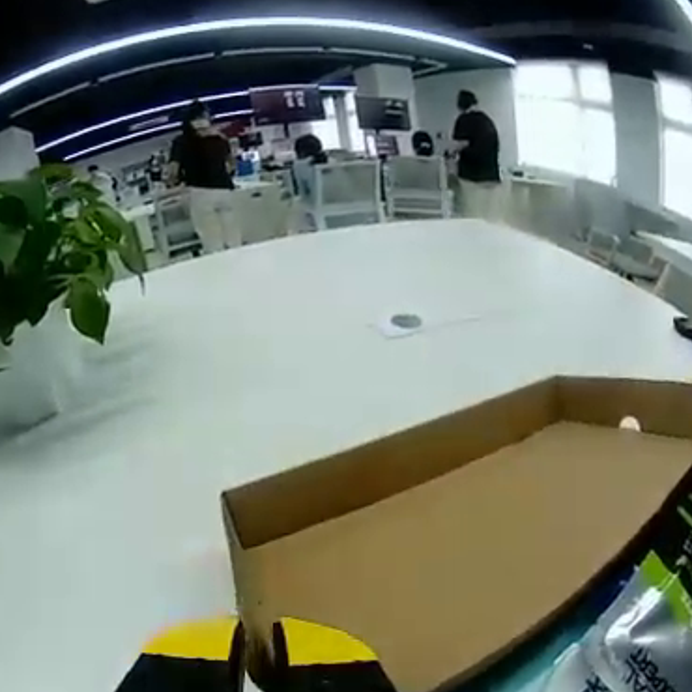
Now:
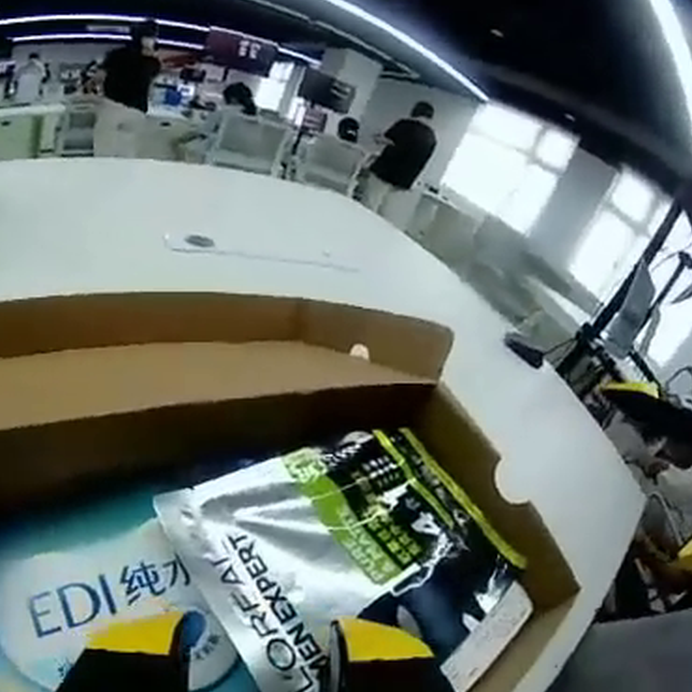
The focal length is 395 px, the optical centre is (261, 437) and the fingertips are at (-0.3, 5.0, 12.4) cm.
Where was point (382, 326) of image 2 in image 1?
[641, 393]
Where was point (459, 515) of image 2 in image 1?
out of view
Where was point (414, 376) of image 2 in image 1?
[688, 443]
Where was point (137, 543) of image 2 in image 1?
[554, 687]
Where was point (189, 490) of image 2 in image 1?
[597, 627]
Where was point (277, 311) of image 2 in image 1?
[541, 398]
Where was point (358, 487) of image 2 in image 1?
[685, 568]
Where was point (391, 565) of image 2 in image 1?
out of view
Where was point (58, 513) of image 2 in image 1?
[475, 690]
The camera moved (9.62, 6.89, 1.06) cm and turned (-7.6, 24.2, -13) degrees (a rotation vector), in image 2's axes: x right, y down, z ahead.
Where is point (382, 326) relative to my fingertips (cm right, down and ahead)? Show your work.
In image 1: (641, 393)
Lens distortion: too large to triangulate
Estimated depth ~ 26.8 cm
Right of the camera ~ 8.7 cm
Down from the camera ~ -8.0 cm
Offset = (right, down, depth) - fingertips = (8.7, -8.0, 26.8) - (-0.3, 5.0, 12.4) = (9.0, -13.0, 14.4) cm
Would closing now pinch that exact spot? no
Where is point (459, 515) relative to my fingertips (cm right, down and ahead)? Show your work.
In image 1: out of view, so can't triangulate
Estimated depth ~ 19.1 cm
Right of the camera ~ 10.6 cm
Down from the camera ~ 4.2 cm
Offset = (right, down, depth) - fingertips = (10.6, 4.2, 19.1) - (-0.3, 5.0, 12.4) = (10.9, -0.8, 6.7) cm
Would closing now pinch that exact spot? no
